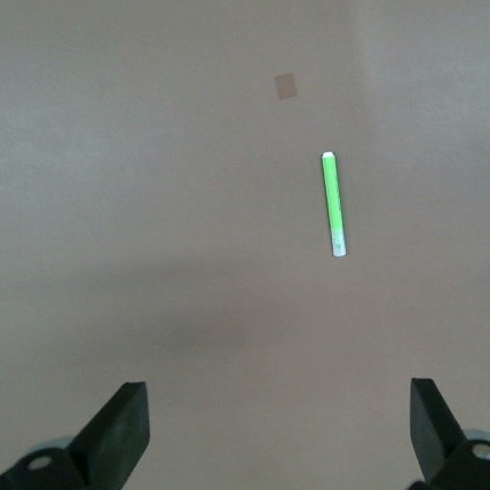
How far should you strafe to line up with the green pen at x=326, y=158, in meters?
0.032 meters right.
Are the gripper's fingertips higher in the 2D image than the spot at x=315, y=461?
Yes.
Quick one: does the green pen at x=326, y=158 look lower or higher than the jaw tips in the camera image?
Higher.
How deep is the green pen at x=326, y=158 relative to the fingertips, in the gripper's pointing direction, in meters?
~0.406 meters.
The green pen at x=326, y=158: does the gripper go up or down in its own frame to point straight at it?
Up.
